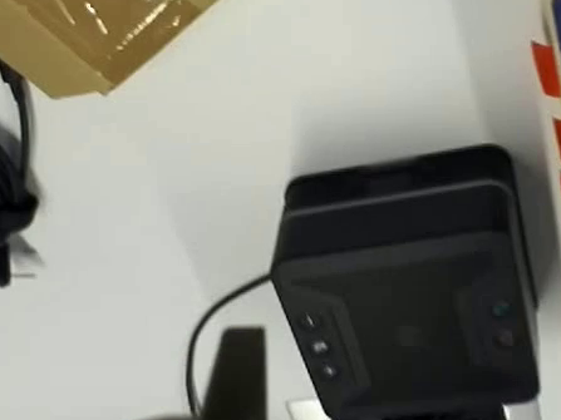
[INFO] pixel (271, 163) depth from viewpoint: 49.7 centimetres.
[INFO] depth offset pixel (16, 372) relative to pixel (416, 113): 16.2 centimetres.
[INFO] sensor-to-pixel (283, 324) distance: 56.7 centimetres.
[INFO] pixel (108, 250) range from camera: 55.0 centimetres.
